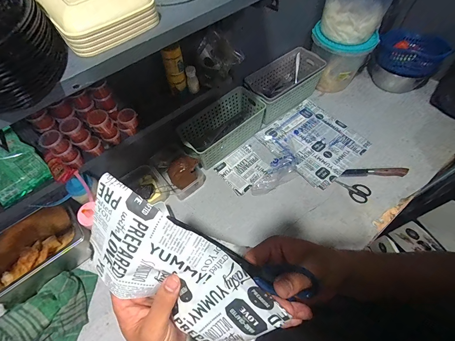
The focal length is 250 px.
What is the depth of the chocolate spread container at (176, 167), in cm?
77.4
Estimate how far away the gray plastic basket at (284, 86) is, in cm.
89.8
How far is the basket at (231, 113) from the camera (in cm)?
81.6
